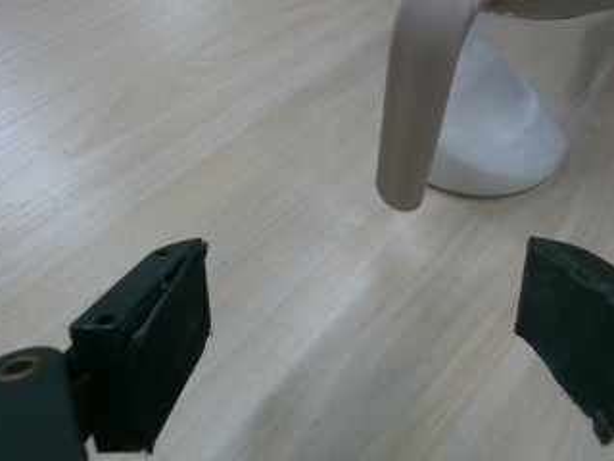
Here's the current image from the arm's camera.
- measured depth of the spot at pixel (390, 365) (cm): 13.4
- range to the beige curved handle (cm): 11.2
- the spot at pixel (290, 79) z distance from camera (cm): 23.3
